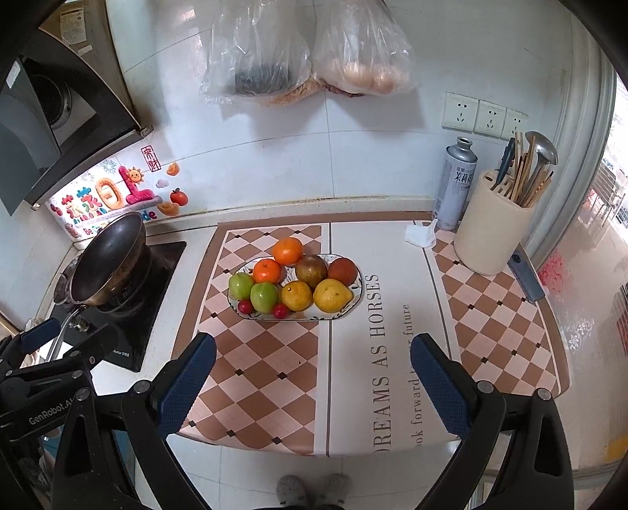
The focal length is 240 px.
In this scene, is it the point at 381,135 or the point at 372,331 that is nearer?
the point at 372,331

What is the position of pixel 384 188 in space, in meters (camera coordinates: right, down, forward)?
(0.186, -0.203, 0.586)

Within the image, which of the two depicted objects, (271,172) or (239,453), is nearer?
(271,172)

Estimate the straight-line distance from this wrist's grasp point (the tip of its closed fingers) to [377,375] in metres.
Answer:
0.310

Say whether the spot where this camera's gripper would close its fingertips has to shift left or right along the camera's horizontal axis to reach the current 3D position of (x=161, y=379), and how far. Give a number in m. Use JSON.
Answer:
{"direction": "left", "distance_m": 0.060}

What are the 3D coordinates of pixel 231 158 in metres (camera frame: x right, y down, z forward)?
(-0.196, -0.263, 0.526)

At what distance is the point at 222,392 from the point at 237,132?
544 mm

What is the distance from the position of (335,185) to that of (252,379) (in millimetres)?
482

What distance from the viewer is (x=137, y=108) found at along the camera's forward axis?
0.376 m

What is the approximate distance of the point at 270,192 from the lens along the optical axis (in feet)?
2.008

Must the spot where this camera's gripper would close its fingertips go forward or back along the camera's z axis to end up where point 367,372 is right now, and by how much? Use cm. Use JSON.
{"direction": "forward", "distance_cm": 25.5}

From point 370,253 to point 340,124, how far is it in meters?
0.300

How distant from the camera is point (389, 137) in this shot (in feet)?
1.547

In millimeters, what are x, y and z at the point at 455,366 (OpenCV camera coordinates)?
(59, 41, 80)

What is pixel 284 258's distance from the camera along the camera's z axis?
1.599 feet

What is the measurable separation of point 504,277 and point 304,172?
0.561 m

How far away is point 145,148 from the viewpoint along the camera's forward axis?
0.474 meters

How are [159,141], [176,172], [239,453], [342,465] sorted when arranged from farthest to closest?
[239,453], [342,465], [176,172], [159,141]

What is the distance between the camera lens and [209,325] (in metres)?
0.475

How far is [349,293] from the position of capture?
1.424 feet

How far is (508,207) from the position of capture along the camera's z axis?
0.328 metres

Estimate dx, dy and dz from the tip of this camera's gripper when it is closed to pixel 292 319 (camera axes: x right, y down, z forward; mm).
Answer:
(-38, 62, 309)

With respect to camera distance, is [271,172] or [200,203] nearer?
[271,172]

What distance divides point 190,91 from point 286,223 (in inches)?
16.85

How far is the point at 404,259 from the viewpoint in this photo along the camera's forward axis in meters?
0.527

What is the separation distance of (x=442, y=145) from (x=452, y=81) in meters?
0.168

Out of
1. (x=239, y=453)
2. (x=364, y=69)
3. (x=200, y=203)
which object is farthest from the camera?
(x=239, y=453)
